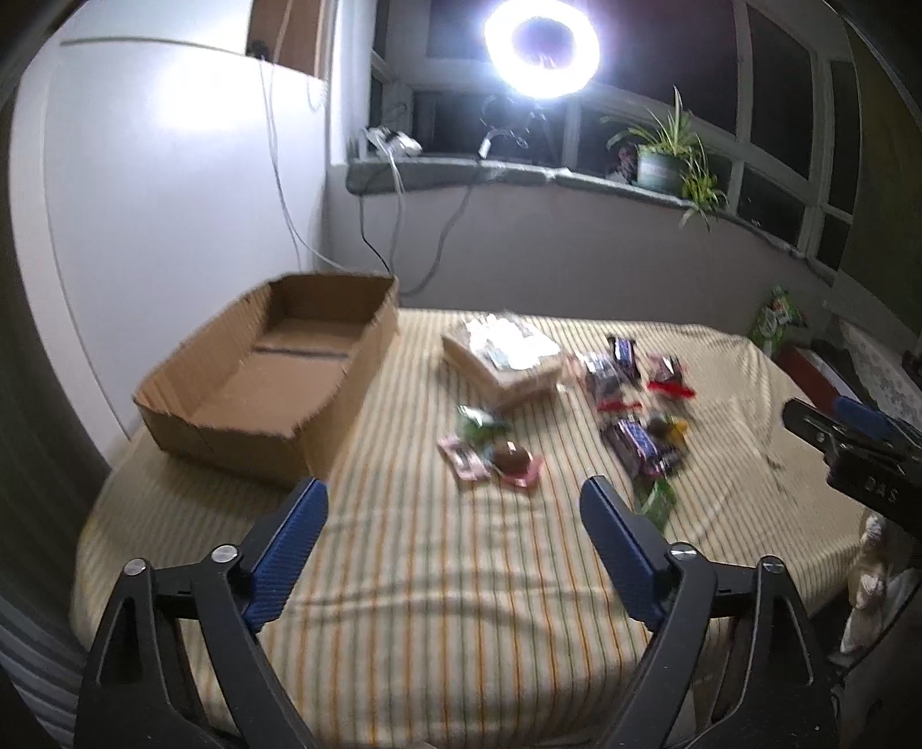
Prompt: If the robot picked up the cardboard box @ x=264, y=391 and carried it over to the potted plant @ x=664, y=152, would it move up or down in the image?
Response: up

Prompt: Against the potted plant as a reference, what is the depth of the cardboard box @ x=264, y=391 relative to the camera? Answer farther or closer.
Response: closer

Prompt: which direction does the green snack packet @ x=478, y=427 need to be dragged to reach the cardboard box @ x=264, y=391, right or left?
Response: left

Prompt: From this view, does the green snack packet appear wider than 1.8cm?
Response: yes

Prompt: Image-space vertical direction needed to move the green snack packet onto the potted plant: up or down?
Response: up

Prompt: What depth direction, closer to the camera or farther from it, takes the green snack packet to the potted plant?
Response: farther

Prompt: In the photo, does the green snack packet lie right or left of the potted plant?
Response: left

